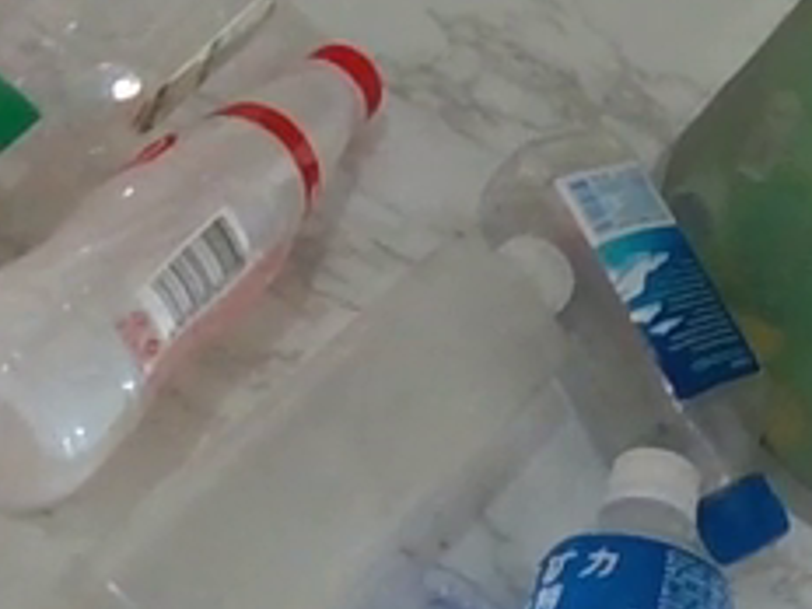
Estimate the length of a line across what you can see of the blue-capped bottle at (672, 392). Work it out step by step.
Real span ≈ 16.1 cm
Edges: (528, 149), (764, 546)
Apparent span = sqrt((764 - 528)^2 + (546 - 149)^2) = 462 px
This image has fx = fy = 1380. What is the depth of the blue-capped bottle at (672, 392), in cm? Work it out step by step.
Depth = focal length * real span / apparent span = 1380 * 16.1 / 462 = 48.1 cm
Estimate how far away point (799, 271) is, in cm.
46.8
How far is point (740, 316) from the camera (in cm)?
49.8
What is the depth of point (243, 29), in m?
0.444
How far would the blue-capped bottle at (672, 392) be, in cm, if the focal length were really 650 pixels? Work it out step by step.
Depth = focal length * real span / apparent span = 650 * 16.1 / 462 = 22.7 cm
